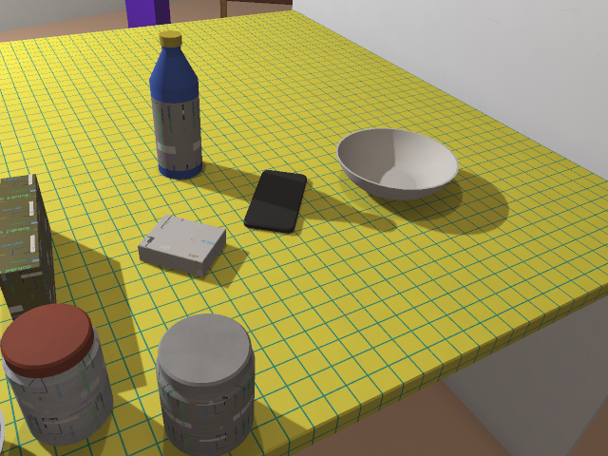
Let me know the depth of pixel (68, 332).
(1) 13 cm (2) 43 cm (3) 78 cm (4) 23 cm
2

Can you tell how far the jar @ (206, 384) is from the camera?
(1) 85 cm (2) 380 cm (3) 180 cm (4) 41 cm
4

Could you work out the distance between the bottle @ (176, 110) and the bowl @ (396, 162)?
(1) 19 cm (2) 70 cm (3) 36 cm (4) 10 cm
3

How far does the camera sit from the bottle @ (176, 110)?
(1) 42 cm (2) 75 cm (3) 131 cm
2

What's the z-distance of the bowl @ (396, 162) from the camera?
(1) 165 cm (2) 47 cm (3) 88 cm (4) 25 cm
3

